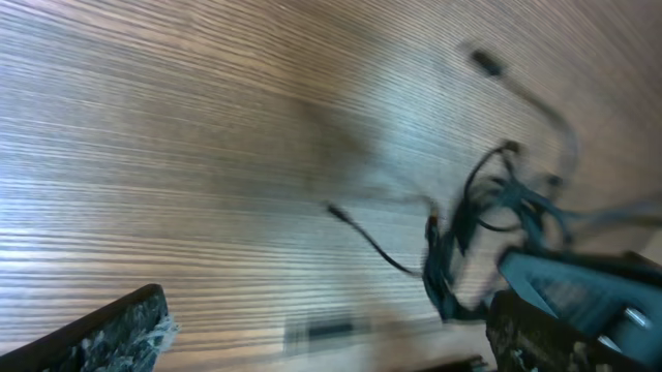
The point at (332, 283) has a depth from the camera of 334 mm.
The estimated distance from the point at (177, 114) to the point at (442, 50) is 202 mm.
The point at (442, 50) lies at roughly 265 mm from the camera.
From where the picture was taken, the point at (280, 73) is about 219 mm away.
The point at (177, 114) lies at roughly 203 mm from the camera.
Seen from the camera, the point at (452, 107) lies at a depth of 297 mm.
